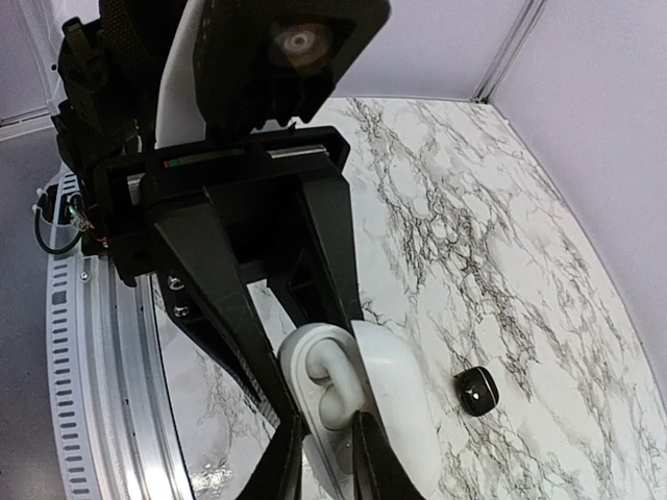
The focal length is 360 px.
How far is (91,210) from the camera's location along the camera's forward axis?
35.3cm

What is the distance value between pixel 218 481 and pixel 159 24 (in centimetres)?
33.6

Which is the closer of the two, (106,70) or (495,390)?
(106,70)

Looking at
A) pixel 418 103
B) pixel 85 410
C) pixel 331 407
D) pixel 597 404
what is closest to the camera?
pixel 331 407

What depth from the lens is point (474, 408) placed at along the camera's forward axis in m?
0.332

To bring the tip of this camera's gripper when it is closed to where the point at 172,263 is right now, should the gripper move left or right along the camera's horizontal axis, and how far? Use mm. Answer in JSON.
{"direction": "left", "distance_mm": 47}

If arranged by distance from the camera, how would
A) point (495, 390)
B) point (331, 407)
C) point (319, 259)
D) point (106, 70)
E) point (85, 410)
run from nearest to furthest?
1. point (331, 407)
2. point (319, 259)
3. point (106, 70)
4. point (85, 410)
5. point (495, 390)

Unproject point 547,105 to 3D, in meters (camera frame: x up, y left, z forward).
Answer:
(0.294, -0.464, 0.609)

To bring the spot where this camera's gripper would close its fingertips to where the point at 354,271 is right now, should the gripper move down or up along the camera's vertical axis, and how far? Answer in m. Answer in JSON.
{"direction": "up", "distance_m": 0.044}

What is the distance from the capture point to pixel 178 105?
10.3cm

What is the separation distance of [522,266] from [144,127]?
502mm

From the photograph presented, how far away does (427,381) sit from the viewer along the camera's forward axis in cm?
35.6

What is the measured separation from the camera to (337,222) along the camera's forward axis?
0.400 ft

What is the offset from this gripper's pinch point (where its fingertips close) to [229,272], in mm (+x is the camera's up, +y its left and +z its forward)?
(45, 29, 8)

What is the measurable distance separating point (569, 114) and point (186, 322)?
75.3cm

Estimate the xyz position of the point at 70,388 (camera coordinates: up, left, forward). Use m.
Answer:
(-0.138, 0.249, 0.272)

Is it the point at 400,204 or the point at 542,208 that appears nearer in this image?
the point at 400,204

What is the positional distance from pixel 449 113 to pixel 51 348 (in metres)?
0.737

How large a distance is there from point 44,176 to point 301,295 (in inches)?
18.06

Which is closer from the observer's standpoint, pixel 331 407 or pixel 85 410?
pixel 331 407

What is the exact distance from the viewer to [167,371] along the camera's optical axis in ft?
1.005

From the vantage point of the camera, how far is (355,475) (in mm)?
87

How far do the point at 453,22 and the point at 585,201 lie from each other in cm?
43.3

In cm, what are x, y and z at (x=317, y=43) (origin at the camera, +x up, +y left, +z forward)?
(4.4, 0.2, 7.0)

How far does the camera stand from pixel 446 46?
0.621m

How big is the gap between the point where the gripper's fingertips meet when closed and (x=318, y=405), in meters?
0.008

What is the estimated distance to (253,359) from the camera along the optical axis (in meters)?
0.097
